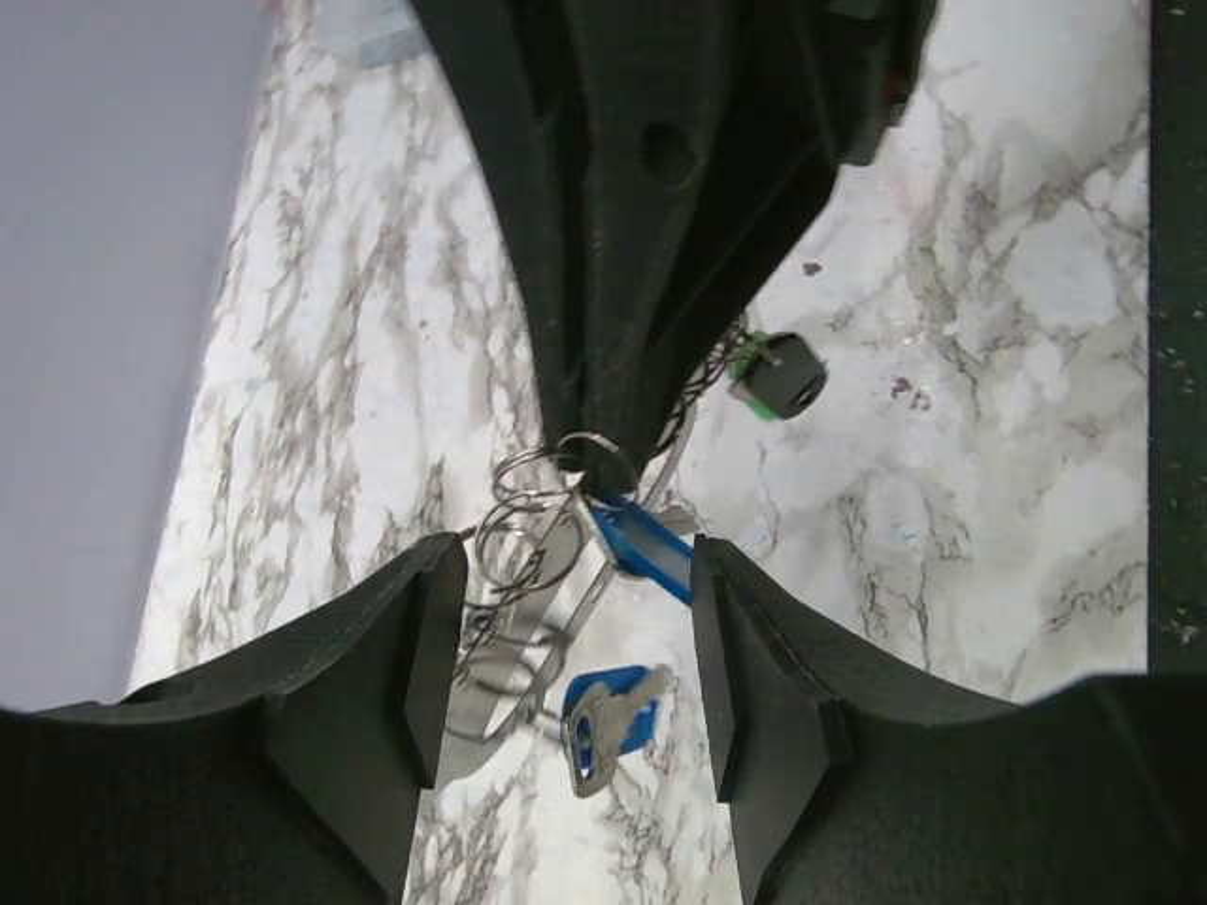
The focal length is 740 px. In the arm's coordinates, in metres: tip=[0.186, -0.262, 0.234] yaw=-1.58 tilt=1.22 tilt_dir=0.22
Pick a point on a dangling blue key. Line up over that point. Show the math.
Dangling blue key: pixel (647, 547)
Going straight down, the gripper lands at: (601, 561)
Error right in the image ≈ 0.008 m
Error up in the image ≈ 0.002 m
Image right, in the arm's axes = (cos(yaw), sin(yaw)) = (cos(-1.58), sin(-1.58)) = (-0.009, -1.000)
Image up, in the arm's axes = (-sin(yaw), cos(yaw)) = (1.000, -0.009)
Move = error right * image right + error up * image up = 0.008 * (-0.009, -1.000) + 0.002 * (1.000, -0.009) = (0.002, -0.008) m
New position = tip + move = (0.186, -0.262) + (0.002, -0.008) = (0.188, -0.270) m
Distance to move = sqrt(0.002^2 + (-0.008)^2) = 0.008 m
Lined up before the move (within 0.02 m)? 0.008 < 0.02, so yes
